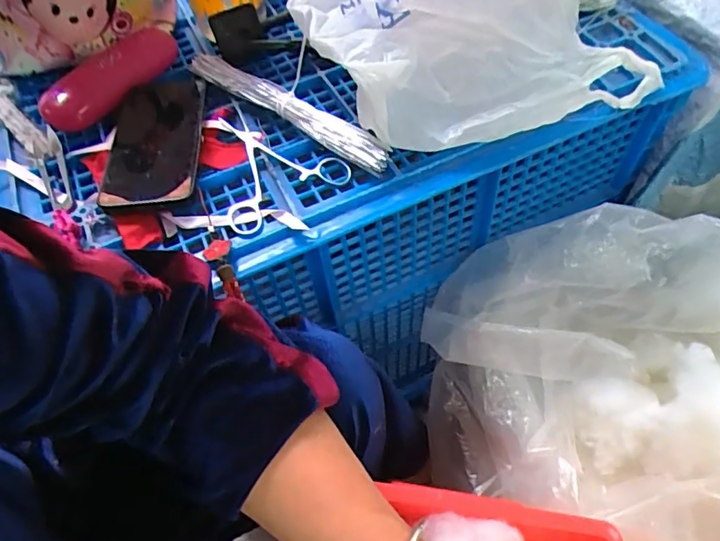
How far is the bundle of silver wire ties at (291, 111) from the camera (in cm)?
49.0
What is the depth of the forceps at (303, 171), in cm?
46.2
